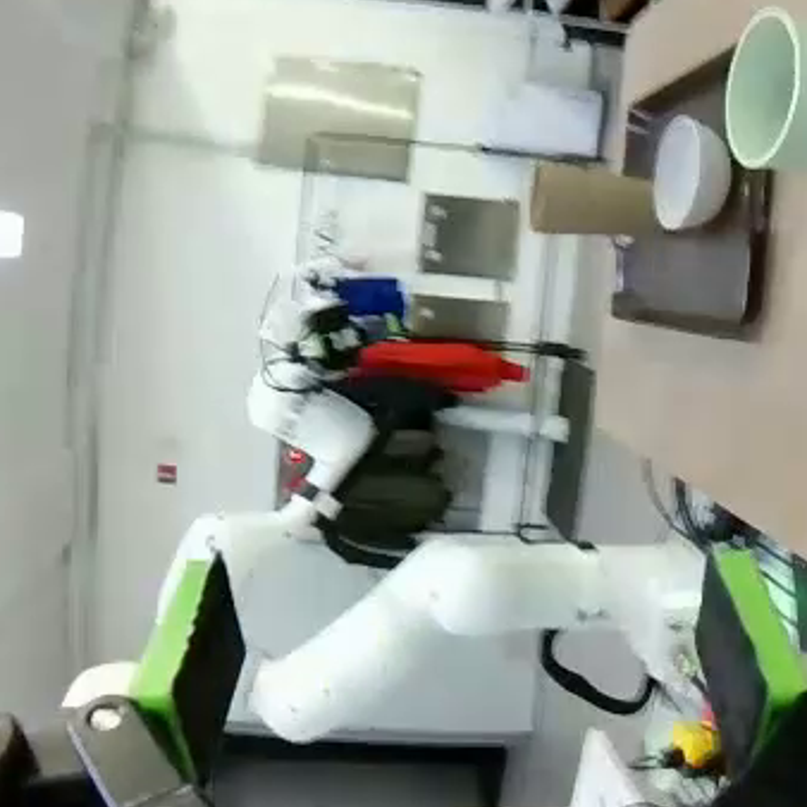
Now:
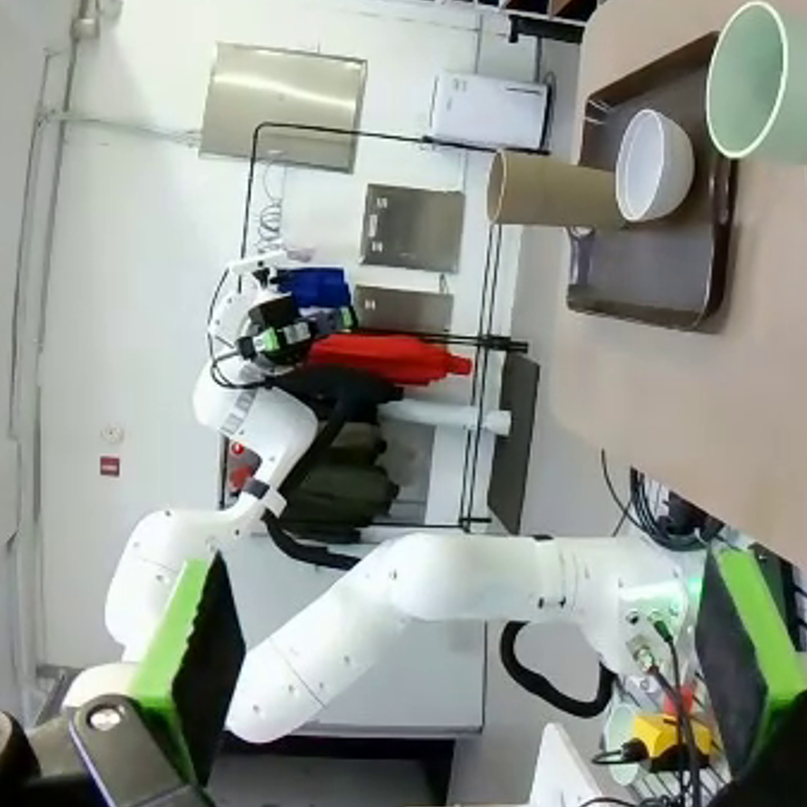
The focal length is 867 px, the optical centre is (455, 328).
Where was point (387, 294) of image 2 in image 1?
[444, 303]
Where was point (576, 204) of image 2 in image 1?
[616, 213]
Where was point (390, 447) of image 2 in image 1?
[445, 454]
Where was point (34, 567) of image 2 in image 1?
[91, 574]
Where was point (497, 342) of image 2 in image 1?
[554, 349]
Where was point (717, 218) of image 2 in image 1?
[753, 226]
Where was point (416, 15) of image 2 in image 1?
[470, 25]
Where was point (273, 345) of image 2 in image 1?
[320, 350]
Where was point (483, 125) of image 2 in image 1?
[539, 133]
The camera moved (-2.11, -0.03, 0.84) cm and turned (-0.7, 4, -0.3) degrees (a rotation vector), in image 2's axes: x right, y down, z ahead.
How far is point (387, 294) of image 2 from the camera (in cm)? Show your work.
Match in image 1: (444, 303)
Lens distortion: small
Corrected for the turn = (444, 303) rotated by (0.7, -4, 0.3) degrees = (383, 292)
Shift in x = 383 − 387 = -4 px, too small to triangulate
Estimated depth ≈ 484.8 cm
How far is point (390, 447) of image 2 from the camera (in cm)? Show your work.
Match in image 1: (445, 454)
Lens distortion: small
Corrected for the turn = (445, 454) rotated by (0.7, -4, 0.3) degrees = (384, 443)
Shift in x = 384 − 390 = -6 px, too small to triangulate
Estimated depth ≈ 493.9 cm
